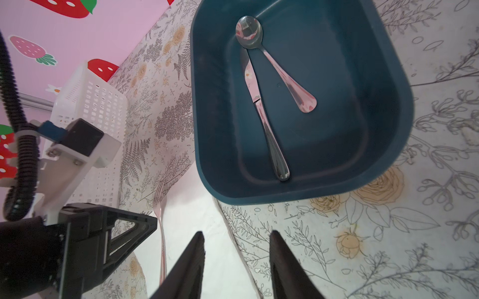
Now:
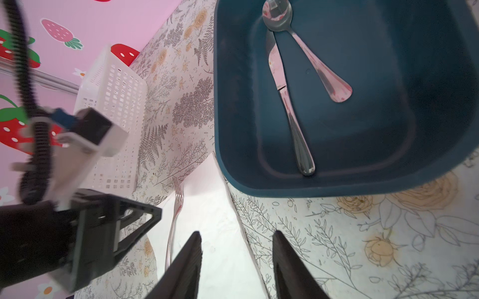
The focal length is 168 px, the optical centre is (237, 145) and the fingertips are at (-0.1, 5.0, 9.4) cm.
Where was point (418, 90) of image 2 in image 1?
[367, 100]
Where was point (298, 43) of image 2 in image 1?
[268, 59]
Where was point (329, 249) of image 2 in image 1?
[307, 247]
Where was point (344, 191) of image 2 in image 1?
[316, 193]
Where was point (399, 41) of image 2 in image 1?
[350, 59]
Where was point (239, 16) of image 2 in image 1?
[214, 34]
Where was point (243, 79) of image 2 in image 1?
[221, 92]
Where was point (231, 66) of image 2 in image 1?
[209, 81]
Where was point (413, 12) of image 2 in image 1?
[356, 37]
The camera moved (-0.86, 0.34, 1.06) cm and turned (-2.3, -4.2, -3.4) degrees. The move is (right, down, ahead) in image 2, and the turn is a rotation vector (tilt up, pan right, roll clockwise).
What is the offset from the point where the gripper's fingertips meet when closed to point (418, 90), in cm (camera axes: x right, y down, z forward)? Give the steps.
Same point in image 1: (367, 100)
Lens distortion: small
With the camera's turn undone = (367, 100) rotated by (2.3, 4.2, 3.4) degrees = (392, 98)
Shift in x = 392 - 418 = -26 px
Pixels from centre = 392 - 237 = 155 px
Depth = (focal length · move right - pixels from centre · move ahead) / shift = (168 · (-0.86) - 155 · 1.06) / (-26) = (-144.48 - 164.3) / (-26) = -308.78 / (-26) = 11.9 cm
Right of the camera ≈ 12.9 cm
Down from the camera ≈ -3.7 cm
From the fingertips = (right, down, depth) - fingertips = (12.9, -3.7, 11.9) - (-0.1, 5.0, 9.4) = (13.0, -8.7, 2.5) cm
Would closing now pinch that exact spot? no
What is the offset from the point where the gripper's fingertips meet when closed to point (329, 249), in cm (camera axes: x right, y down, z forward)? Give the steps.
Same point in image 1: (307, 247)
Lens distortion: small
With the camera's turn undone = (307, 247) rotated by (2.3, 4.2, 3.4) degrees = (314, 245)
Shift in x = 314 - 329 = -15 px
Pixels from centre = 314 - 237 = 77 px
Depth = (focal length · move right - pixels from centre · move ahead) / shift = (168 · (-0.86) - 77 · 1.06) / (-15) = (-144.48 - 81.62) / (-15) = -226.1 / (-15) = 15.1 cm
Right of the camera ≈ 8.4 cm
Down from the camera ≈ 8.7 cm
From the fingertips = (right, down, depth) - fingertips = (8.4, 8.7, 15.1) - (-0.1, 5.0, 9.4) = (8.5, 3.7, 5.7) cm
Would closing now pinch that exact spot? no
